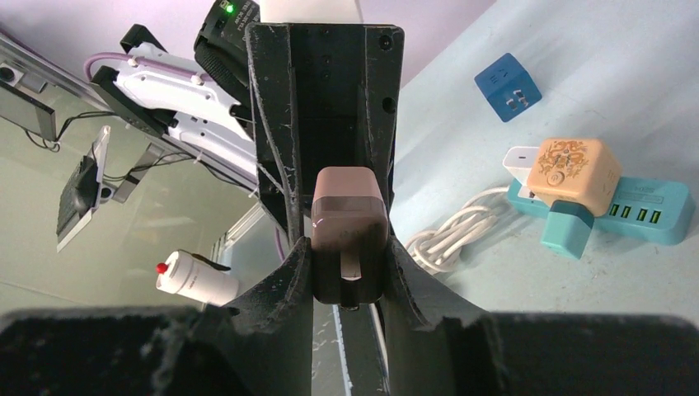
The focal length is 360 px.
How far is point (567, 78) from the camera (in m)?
0.479
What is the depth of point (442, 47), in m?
0.782
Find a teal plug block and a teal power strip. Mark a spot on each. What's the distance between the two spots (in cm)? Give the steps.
Teal plug block: at (569, 219), depth ≈ 31.7 cm
Teal power strip: at (649, 214), depth ≈ 30.9 cm
Offset across the image ≈ 6.6 cm
Depth offset = 31.7 - 30.9 = 0.8 cm
Total distance = √(offset across the image² + depth offset²) = √(6.6² + 0.8²) = 6.6 cm
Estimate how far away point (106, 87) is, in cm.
39.9
